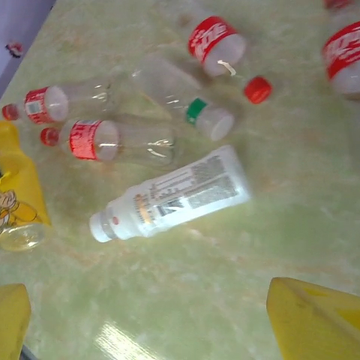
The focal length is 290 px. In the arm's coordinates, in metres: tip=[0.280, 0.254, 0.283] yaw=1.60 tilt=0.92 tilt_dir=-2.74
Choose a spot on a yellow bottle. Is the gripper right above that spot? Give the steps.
Yellow bottle: at (13, 198)
Where the gripper would land: (254, 298)
Error right in the image: about -0.247 m
Error up in the image: about 0.119 m
Image right, in the arm's axes = (cos(yaw), sin(yaw)) = (cos(1.60), sin(1.60)) = (-0.029, 1.000)
Image up, in the arm's axes = (-sin(yaw), cos(yaw)) = (-1.000, -0.029)
Move = error right * image right + error up * image up = -0.247 * (-0.029, 1.000) + 0.119 * (-1.000, -0.029) = (-0.112, -0.250) m
Target = tip + move = (0.280, 0.254) + (-0.112, -0.250) = (0.168, 0.004) m
Length of the move = sqrt((-0.112)^2 + (-0.250)^2) = 0.274 m
Lined up (within 0.02 m)? 0.274 >= 0.02, so no
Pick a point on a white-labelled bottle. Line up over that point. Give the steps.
White-labelled bottle: at (174, 195)
Where the gripper would land: (254, 298)
Error right in the image: about -0.060 m
Error up in the image: about 0.109 m
Image right, in the arm's axes = (cos(yaw), sin(yaw)) = (cos(1.60), sin(1.60)) = (-0.029, 1.000)
Image up, in the arm's axes = (-sin(yaw), cos(yaw)) = (-1.000, -0.029)
Move = error right * image right + error up * image up = -0.060 * (-0.029, 1.000) + 0.109 * (-1.000, -0.029) = (-0.107, -0.063) m
Target = tip + move = (0.280, 0.254) + (-0.107, -0.063) = (0.173, 0.191) m
Length of the move = sqrt((-0.107)^2 + (-0.063)^2) = 0.124 m
Lined up to begin with (within 0.02 m)? 0.124 >= 0.02, so no
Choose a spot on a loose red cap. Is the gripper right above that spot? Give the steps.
Loose red cap: at (258, 89)
Where the gripper would land: (254, 298)
Error right in the image: about 0.047 m
Error up in the image: about 0.231 m
Image right, in the arm's axes = (cos(yaw), sin(yaw)) = (cos(1.60), sin(1.60)) = (-0.029, 1.000)
Image up, in the arm's axes = (-sin(yaw), cos(yaw)) = (-1.000, -0.029)
Move = error right * image right + error up * image up = 0.047 * (-0.029, 1.000) + 0.231 * (-1.000, -0.029) = (-0.232, 0.040) m
Target = tip + move = (0.280, 0.254) + (-0.232, 0.040) = (0.048, 0.294) m
Length of the move = sqrt((-0.232)^2 + 0.040^2) = 0.235 m
Lined up (within 0.02 m)? 0.235 >= 0.02, so no
